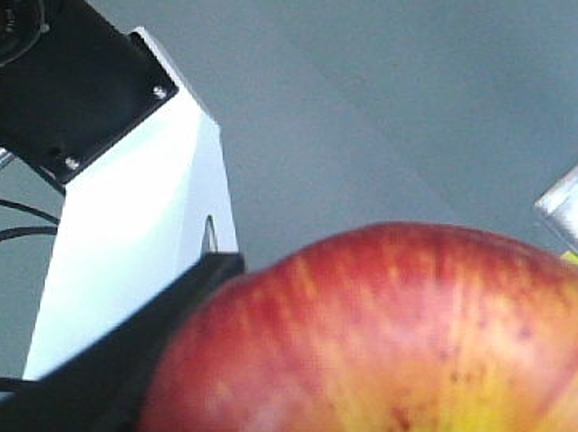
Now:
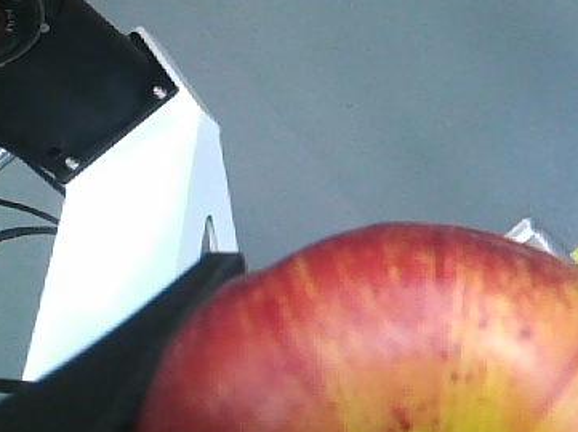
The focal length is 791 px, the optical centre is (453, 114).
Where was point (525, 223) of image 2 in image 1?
out of view
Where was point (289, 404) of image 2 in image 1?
moved
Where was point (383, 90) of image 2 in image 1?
[428, 49]
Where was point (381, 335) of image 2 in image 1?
moved
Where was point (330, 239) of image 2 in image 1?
on the gripper
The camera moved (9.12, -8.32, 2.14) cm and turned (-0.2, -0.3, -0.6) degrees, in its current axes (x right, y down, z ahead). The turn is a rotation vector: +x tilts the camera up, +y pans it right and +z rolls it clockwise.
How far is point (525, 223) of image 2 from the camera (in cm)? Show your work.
In image 1: out of view, so can't triangulate
Estimated depth ≈ 121.7 cm
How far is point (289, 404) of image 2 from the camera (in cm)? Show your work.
In image 1: it moved, so can't triangulate
Estimated depth ≈ 8.0 cm
